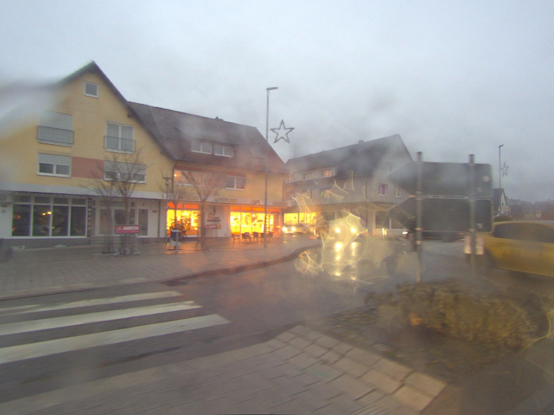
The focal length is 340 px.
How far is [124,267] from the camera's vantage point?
30.2 ft

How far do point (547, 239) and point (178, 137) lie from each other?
1064 inches

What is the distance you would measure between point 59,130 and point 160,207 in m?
8.67

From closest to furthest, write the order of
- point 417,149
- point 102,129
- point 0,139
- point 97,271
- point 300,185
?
point 417,149
point 97,271
point 0,139
point 102,129
point 300,185

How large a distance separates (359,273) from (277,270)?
2.22 m

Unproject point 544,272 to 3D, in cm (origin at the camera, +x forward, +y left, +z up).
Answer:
(811, -609, -142)

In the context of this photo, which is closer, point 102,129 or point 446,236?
point 446,236

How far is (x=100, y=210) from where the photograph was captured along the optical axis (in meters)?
24.8

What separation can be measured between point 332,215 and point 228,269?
37.9 metres

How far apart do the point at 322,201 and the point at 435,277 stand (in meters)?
39.7

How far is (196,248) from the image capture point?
1621cm

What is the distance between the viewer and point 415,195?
4.79 metres

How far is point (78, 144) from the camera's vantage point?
23.4m

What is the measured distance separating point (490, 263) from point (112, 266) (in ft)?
33.6

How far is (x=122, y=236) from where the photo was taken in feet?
45.5

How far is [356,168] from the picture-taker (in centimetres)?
4383

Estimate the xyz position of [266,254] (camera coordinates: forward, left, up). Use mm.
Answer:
(12803, 397, -1680)

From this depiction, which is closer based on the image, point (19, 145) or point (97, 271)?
point (97, 271)

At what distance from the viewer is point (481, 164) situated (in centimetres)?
492

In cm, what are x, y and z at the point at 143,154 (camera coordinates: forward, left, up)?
(2624, 1048, 403)

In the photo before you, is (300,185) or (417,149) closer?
(417,149)

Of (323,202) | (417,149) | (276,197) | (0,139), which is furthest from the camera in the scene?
(323,202)

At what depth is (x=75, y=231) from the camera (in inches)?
926
